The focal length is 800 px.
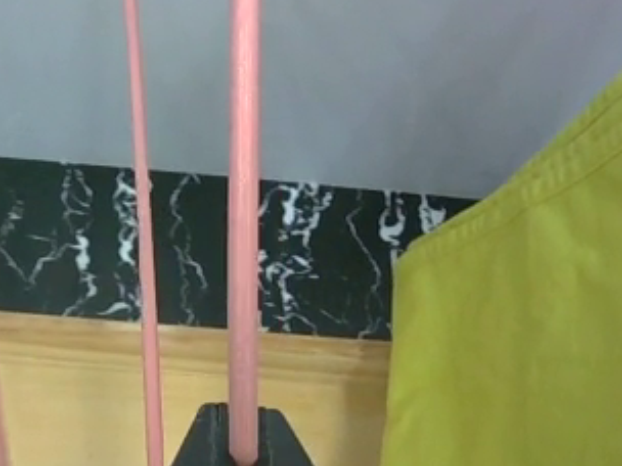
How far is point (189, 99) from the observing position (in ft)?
1.961

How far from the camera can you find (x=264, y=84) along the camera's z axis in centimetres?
59.3

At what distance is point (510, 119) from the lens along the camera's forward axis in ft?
2.141

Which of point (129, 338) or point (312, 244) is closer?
point (129, 338)

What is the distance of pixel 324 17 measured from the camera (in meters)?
0.543

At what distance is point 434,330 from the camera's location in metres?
0.456

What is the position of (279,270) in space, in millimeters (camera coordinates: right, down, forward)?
(-26, 31, 639)

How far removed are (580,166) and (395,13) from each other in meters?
0.222

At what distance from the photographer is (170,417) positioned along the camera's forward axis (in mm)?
540

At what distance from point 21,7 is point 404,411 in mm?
344

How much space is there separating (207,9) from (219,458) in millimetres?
456

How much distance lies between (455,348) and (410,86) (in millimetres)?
243

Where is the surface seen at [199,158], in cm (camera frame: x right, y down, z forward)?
(-9.1, -6.0, 65.9)

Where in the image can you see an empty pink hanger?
(246, 131)

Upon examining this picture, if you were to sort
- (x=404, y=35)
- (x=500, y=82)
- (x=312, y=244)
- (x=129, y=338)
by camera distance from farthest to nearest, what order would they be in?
(x=312, y=244) → (x=500, y=82) → (x=404, y=35) → (x=129, y=338)

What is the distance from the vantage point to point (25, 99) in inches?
22.79

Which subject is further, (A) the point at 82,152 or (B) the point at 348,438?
(A) the point at 82,152

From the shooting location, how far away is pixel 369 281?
2.155 feet
